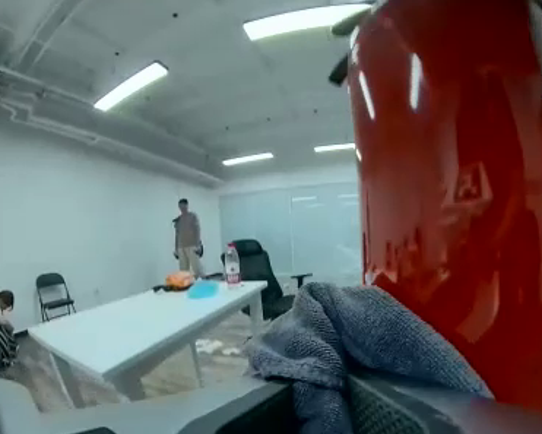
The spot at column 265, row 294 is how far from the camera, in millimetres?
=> Its depth is about 2032mm.
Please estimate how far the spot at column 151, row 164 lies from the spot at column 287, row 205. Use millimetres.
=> They're about 3382mm apart.
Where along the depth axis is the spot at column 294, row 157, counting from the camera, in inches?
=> That's 239.6in.
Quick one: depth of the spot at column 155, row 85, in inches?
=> The camera is 141.2in from the spot at column 155, row 85.
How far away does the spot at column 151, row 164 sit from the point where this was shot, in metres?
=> I'd say 4.842m.
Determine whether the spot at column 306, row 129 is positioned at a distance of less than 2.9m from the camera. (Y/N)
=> N.
